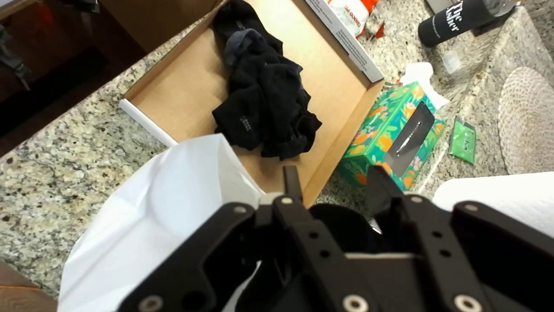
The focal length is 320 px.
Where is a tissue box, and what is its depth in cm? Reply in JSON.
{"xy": [399, 133], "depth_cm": 59.2}
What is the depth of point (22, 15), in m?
1.065
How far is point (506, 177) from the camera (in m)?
0.514
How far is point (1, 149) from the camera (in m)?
1.001
